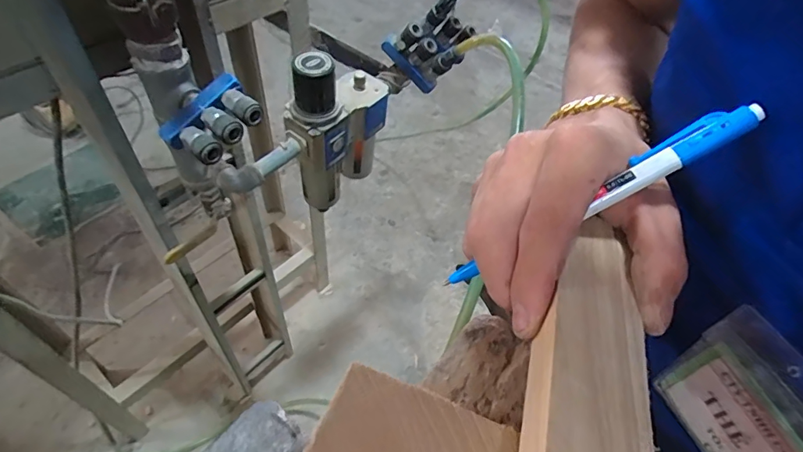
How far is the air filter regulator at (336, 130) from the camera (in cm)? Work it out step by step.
Edge pixels: (332, 58), (310, 206)
Real span ≈ 21.0 cm
Span in the image = √((332 - 310)² + (206 - 58)²) = 150 px
Focal length ≈ 450 px
Depth = focal length · real span / span in the image = 450 · 21.0 / 150 = 63.0 cm
